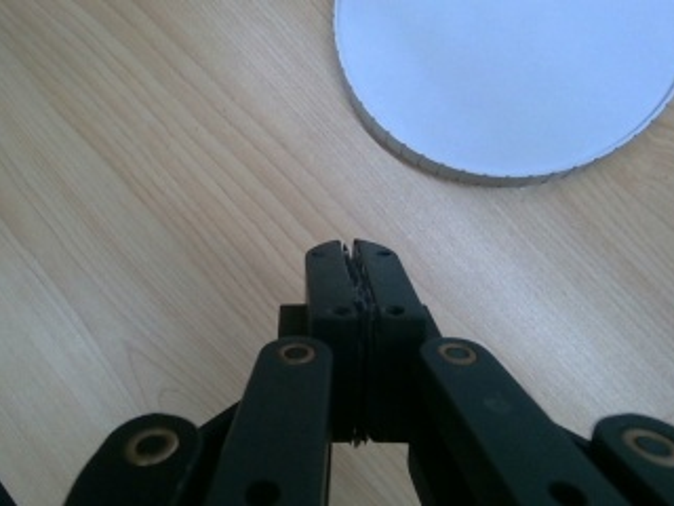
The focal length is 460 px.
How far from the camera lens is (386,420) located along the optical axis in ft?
0.266

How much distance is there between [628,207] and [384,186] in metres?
0.115

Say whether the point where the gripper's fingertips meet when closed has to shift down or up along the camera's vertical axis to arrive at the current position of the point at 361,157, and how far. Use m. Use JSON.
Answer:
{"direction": "up", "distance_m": 0.055}

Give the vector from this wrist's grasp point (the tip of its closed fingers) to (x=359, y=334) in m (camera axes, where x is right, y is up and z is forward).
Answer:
(0.002, -0.008, -0.031)

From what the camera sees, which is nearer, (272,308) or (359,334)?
(359,334)

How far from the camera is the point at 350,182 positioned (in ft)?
0.769

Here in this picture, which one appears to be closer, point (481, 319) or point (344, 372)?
point (344, 372)

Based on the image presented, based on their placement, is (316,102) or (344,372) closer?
(344,372)

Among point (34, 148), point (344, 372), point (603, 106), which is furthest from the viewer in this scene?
point (34, 148)

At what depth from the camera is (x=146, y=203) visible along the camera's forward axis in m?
0.241

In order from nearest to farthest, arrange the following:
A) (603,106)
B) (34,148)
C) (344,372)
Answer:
(344,372) → (603,106) → (34,148)

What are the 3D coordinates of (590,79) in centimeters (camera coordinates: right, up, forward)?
(11.9, 8.2, 22.1)

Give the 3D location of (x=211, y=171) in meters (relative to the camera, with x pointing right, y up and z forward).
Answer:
(-0.067, 0.043, 0.240)

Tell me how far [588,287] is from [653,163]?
67 millimetres

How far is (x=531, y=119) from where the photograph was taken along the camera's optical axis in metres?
0.219

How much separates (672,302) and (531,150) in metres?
0.095

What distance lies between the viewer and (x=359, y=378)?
82mm

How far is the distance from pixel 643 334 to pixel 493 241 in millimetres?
78

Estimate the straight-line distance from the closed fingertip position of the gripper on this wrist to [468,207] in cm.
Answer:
13.5

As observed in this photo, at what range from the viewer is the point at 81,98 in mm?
250

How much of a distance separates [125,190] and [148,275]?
0.160ft

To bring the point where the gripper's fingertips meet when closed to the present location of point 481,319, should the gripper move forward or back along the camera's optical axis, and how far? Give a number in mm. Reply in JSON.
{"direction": "forward", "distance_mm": 110}

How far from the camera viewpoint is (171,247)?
0.778 feet

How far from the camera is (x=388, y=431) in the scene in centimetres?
8.1

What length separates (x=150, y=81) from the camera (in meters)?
0.249

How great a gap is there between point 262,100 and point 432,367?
0.207 m

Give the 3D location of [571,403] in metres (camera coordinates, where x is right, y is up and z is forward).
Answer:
(0.107, -0.069, 0.216)
